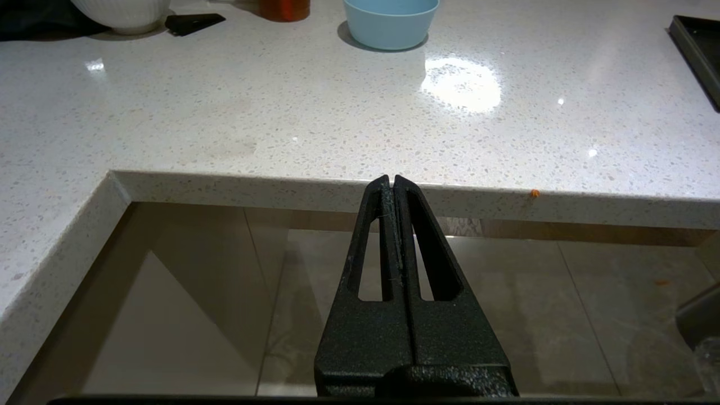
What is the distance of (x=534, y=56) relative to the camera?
1.436 feet

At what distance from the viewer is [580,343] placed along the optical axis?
42.65 inches

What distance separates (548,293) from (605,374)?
0.874ft

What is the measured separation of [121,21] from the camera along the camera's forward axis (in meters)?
0.403

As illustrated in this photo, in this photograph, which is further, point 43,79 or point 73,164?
point 43,79

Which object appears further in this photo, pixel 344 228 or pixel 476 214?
pixel 344 228

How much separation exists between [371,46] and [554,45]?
0.238 meters

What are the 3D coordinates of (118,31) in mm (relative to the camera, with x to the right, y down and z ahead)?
(-283, -205, 423)

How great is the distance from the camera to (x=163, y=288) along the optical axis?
0.401 m

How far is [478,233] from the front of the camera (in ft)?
4.455

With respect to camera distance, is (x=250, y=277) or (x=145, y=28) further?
(x=250, y=277)

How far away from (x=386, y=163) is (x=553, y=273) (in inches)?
46.69

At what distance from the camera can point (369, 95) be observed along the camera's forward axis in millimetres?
357

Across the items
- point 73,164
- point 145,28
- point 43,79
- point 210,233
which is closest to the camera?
point 73,164

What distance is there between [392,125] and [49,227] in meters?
0.261

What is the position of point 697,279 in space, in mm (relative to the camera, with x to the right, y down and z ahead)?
(1172, 252, 1266)

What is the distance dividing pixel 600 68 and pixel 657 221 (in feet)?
0.714

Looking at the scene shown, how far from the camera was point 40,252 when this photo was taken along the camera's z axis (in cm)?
22.5

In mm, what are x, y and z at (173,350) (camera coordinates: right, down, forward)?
(-226, 173, 439)

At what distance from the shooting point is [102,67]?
378mm

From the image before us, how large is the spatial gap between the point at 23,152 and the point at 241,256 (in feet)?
1.356

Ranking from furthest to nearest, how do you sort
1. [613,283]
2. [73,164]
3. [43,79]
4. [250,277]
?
1. [613,283]
2. [250,277]
3. [43,79]
4. [73,164]

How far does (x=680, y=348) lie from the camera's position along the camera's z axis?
1.089 meters
